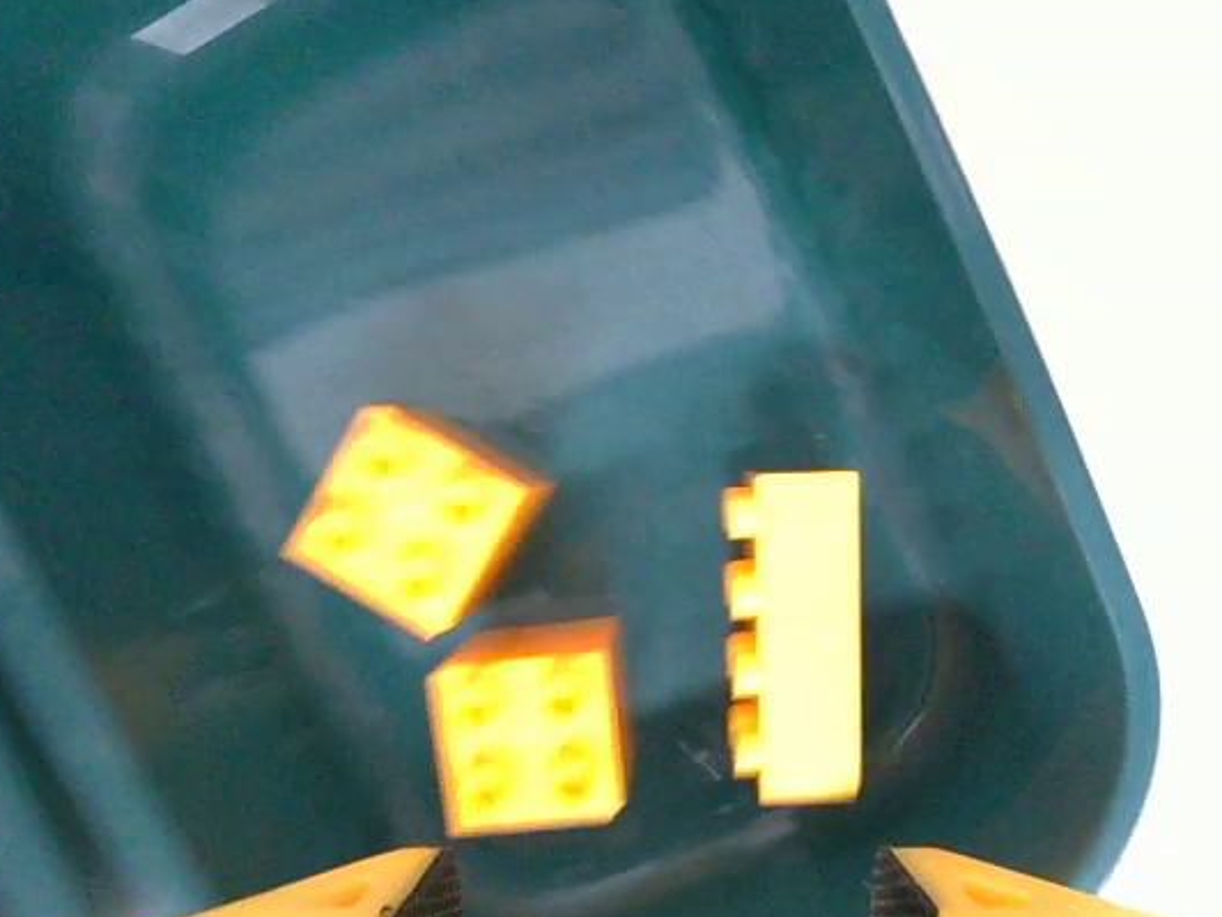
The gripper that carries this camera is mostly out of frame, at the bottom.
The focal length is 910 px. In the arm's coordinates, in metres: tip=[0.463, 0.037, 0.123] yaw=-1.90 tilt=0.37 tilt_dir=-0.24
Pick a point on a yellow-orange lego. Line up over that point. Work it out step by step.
Yellow-orange lego: at (416, 518)
Spot straight below the gripper: (684, 664)
Error right in the picture ≈ -0.048 m
Error up in the picture ≈ 0.036 m
Picture right, in the arm's axes = (cos(yaw), sin(yaw)) = (cos(-1.90), sin(-1.90)) = (-0.323, -0.946)
Picture up, in the arm's axes = (-sin(yaw), cos(yaw)) = (0.946, -0.323)
Move = error right · picture right + error up · picture up = -0.048 · (-0.323, -0.946) + 0.036 · (0.946, -0.323) = (0.050, 0.034) m
New position = tip + move = (0.463, 0.037) + (0.050, 0.034) = (0.513, 0.071) m
Distance to move = √(0.050² + 0.034²) = 0.060 m
Lined up already (within 0.02 m)? 0.060 ≥ 0.02, so no
